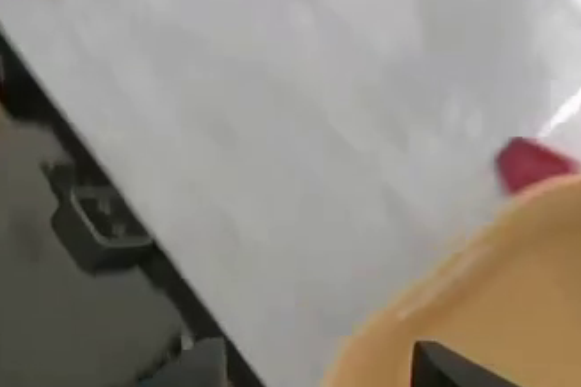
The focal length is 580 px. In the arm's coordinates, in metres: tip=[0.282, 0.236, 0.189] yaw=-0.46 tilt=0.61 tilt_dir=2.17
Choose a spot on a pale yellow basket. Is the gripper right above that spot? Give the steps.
Pale yellow basket: at (533, 322)
Where the gripper would land: (500, 276)
Offset right in the picture ≈ 0.015 m
Offset up in the picture ≈ -0.021 m
Picture right, in the arm's axes = (cos(yaw), sin(yaw)) = (cos(-0.46), sin(-0.46)) = (0.896, -0.444)
Picture up, in the arm's axes = (-sin(yaw), cos(yaw)) = (0.444, 0.896)
Move = offset right · picture right + offset up · picture up = 0.015 · (0.896, -0.444) + (-0.021) · (0.444, 0.896) = (0.004, -0.025) m
Target = tip + move = (0.282, 0.236) + (0.004, -0.025) = (0.286, 0.211) m
Length of the move = √(0.004² + (-0.025)²) = 0.025 m
Lined up (within 0.02 m)? 0.025 ≥ 0.02, so no
